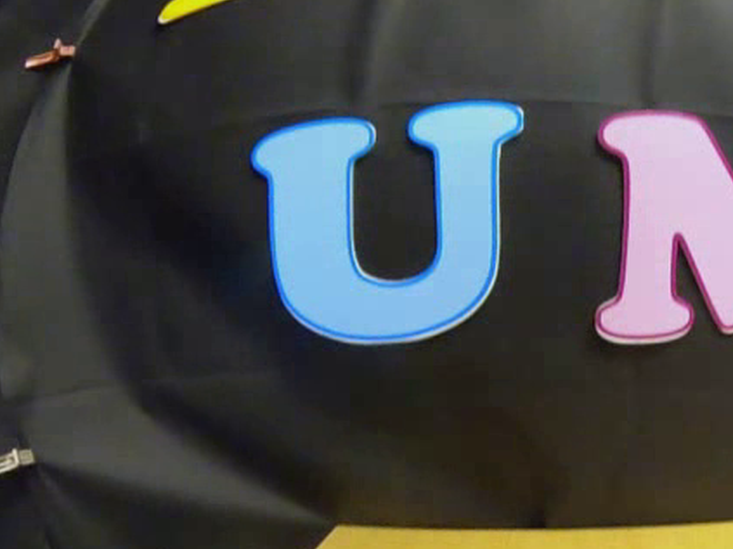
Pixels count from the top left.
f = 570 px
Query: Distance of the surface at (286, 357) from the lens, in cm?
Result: about 71.1 centimetres
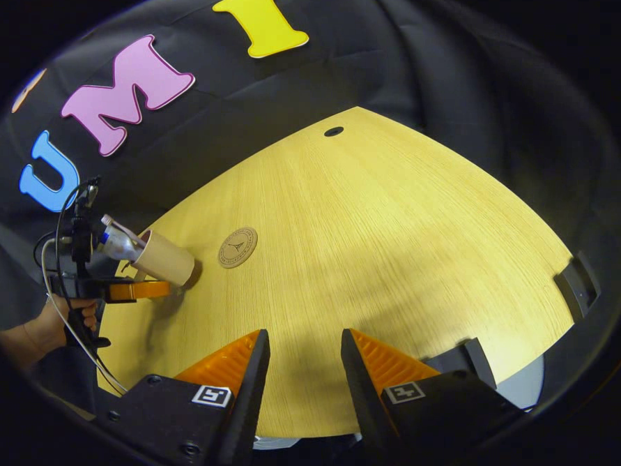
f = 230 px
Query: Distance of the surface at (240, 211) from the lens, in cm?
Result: about 46.1 centimetres
